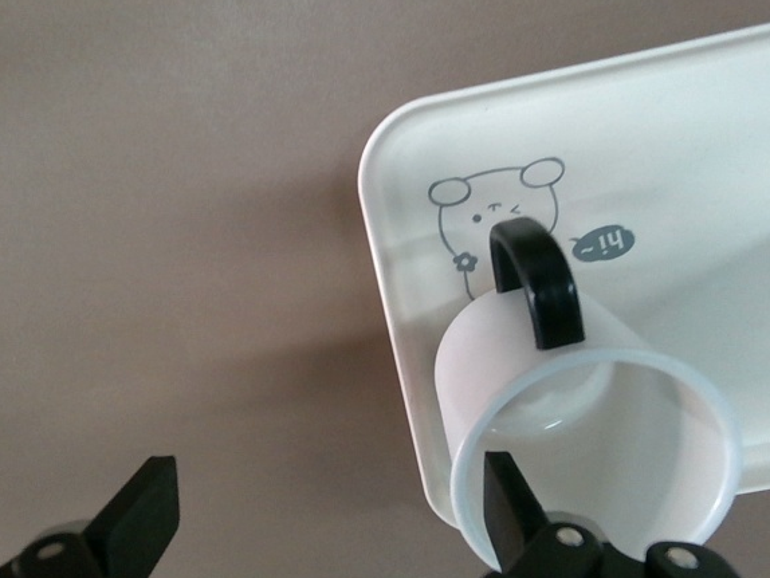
Q: After applying np.flipud to the image, which would appear higher, the handle @ x=527, y=256 or the cup @ x=623, y=440?
A: the cup
Q: If the robot must leave behind whichever item appears nearer the top of the photo, which of the cup @ x=623, y=440 or the handle @ x=527, y=256 does it take?
A: the cup
